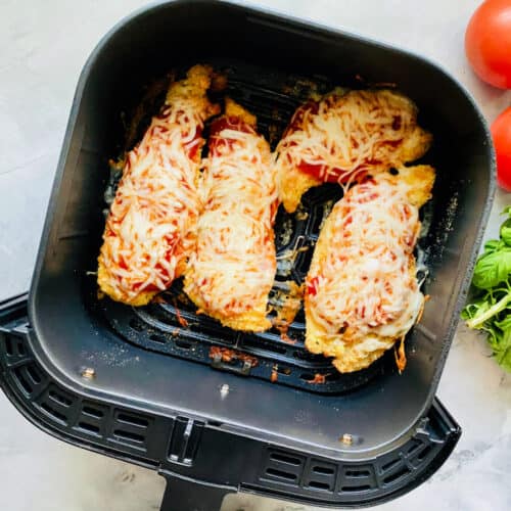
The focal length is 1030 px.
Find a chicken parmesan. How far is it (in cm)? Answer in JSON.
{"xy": [158, 198], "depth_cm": 62.1}
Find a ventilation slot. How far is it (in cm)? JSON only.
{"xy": [281, 474], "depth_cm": 59.4}
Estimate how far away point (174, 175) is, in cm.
62.5
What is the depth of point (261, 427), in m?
0.612
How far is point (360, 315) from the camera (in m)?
0.628
